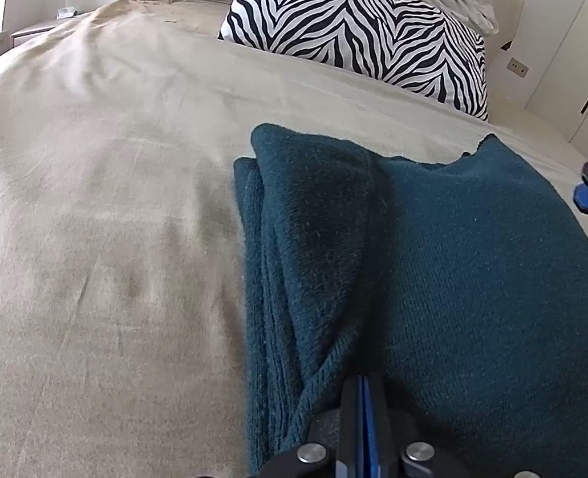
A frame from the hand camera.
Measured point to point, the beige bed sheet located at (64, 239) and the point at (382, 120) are 33.6 centimeters apart.
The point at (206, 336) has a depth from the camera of 12.2 centimeters.
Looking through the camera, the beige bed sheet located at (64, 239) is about 13.6 centimeters away.
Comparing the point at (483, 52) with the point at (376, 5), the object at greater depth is the point at (483, 52).
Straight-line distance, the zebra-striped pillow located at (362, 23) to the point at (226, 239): 62.3 centimeters.
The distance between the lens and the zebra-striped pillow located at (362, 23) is 58.8 centimeters.
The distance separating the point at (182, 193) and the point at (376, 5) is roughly 65.2 centimeters.
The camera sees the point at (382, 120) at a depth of 37.0 centimeters.
